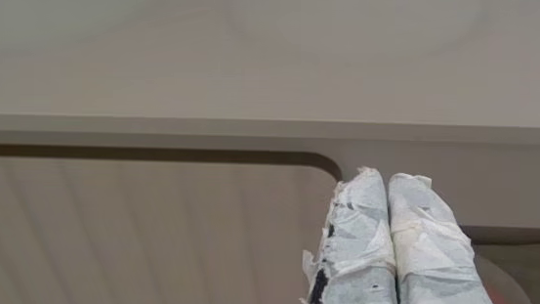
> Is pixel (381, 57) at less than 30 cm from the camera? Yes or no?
No
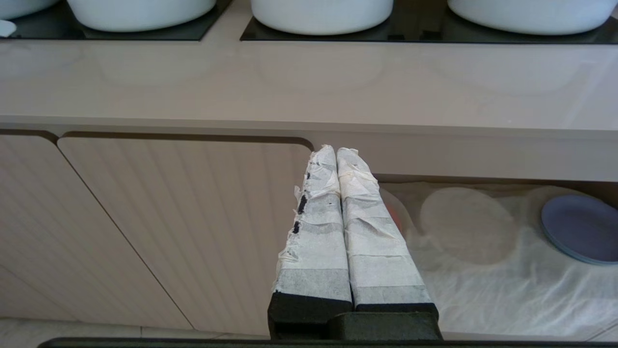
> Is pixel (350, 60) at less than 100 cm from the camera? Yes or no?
Yes
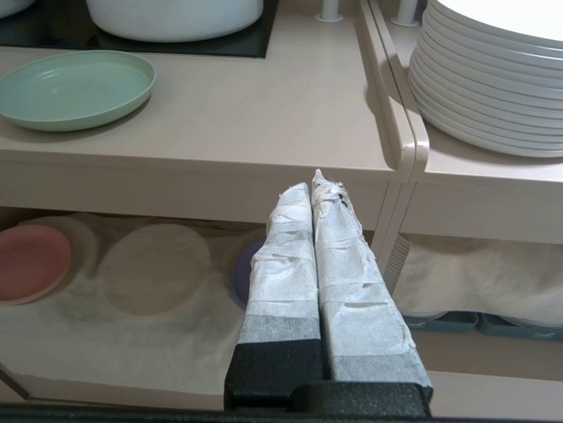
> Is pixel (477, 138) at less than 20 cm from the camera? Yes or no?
No
